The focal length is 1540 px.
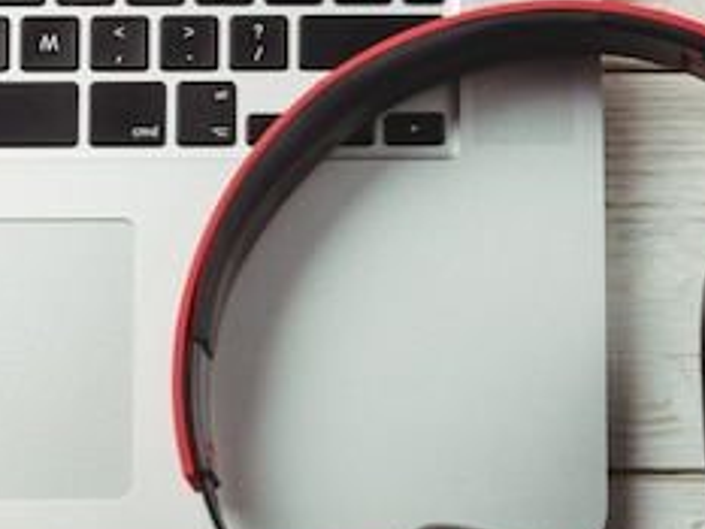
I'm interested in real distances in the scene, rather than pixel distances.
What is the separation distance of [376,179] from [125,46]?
0.10 m

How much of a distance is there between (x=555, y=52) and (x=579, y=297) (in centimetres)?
9

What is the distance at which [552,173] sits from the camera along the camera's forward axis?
539 millimetres

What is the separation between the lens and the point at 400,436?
532 millimetres

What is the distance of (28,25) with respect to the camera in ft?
1.83

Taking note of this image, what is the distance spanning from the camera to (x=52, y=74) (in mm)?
555

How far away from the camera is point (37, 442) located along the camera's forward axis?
546mm

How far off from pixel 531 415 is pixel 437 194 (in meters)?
0.08

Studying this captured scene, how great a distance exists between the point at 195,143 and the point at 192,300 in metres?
0.08

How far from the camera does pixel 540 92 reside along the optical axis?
543 mm

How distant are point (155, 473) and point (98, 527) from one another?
3 centimetres

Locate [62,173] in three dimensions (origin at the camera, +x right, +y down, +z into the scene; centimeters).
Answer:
(-10, -3, 55)

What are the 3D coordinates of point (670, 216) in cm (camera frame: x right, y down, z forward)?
(12, -2, 58)

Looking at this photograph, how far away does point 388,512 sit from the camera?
0.53m

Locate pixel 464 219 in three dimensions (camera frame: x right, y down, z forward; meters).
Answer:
(0.04, -0.02, 0.54)

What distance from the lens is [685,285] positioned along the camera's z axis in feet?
1.89

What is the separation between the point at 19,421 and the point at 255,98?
0.14m

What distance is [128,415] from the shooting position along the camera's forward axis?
546 millimetres
